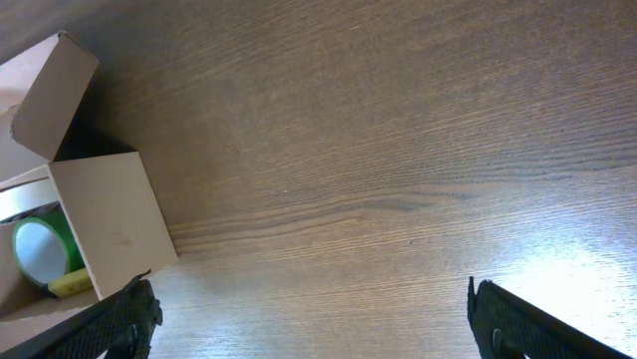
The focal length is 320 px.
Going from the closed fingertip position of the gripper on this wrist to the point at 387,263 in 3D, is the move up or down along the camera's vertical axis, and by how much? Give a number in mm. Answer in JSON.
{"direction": "down", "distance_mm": 48}

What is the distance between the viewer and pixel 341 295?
33.5cm

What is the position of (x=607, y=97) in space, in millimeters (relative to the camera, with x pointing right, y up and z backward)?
(221, 61, -243)

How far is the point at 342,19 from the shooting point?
0.284 meters

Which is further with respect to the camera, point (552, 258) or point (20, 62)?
point (20, 62)

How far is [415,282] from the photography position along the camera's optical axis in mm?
311

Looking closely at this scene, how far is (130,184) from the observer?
0.348 m

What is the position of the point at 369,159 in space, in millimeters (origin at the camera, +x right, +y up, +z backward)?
(50, 18, -300)

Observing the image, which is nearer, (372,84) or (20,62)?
(372,84)

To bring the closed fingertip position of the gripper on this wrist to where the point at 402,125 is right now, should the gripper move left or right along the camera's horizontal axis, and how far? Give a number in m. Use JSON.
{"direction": "right", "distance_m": 0.077}

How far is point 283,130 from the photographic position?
318 millimetres

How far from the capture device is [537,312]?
72mm

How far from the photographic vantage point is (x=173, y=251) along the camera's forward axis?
37.7 centimetres

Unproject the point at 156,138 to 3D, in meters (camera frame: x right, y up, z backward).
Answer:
(-0.178, 0.045, -0.361)

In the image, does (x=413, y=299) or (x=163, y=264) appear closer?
(x=413, y=299)

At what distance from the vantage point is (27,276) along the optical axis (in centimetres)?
38.2

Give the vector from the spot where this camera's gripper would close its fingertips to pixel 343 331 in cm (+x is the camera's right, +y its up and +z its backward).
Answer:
(3.0, -12.8, -24.7)

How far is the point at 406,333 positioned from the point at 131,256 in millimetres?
286

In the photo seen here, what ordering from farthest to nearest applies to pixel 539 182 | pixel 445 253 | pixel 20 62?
pixel 20 62
pixel 445 253
pixel 539 182

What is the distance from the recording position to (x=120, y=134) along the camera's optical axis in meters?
0.373

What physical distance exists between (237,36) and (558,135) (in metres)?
0.295

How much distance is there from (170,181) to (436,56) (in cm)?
30.2

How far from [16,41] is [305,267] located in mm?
441

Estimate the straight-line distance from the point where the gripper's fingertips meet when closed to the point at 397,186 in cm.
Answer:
21.9

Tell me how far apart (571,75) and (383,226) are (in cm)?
19.3

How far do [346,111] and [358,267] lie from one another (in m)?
0.154

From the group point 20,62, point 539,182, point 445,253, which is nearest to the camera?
point 539,182
